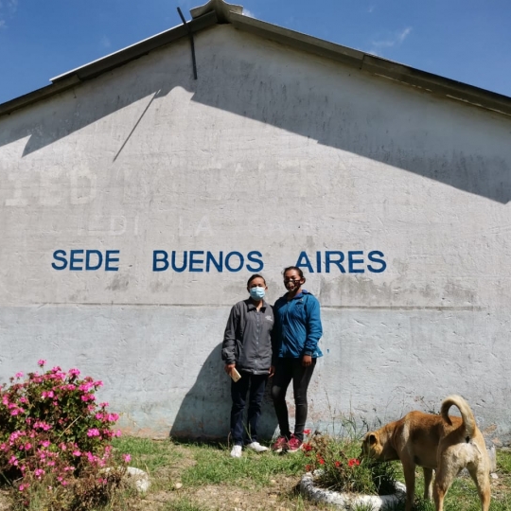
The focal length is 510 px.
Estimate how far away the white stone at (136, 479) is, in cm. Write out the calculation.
Edges: (130, 466), (145, 492)
True size ≈ 24.5 cm
Size in pixels = √((145 - 130)² + (492 - 466)²) = 30 px
Distance from the camera = focal length · true size / size in pixels = 510 · 24.5 / 30 = 416.5 cm
